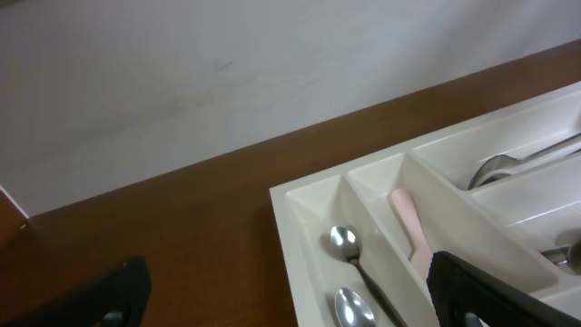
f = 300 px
The spoon at [354, 312] sits 174 mm from the gripper's fingertips.
In the left-right direction, the utensil handle at [372, 285] is displaced from the claw by 75 mm to the right.
For the arm to point straight at the utensil handle at [372, 285], its up/down shift in the gripper's own frame is 148 mm down.
The estimated depth of the utensil handle at [372, 285] from the camera is 272 mm.
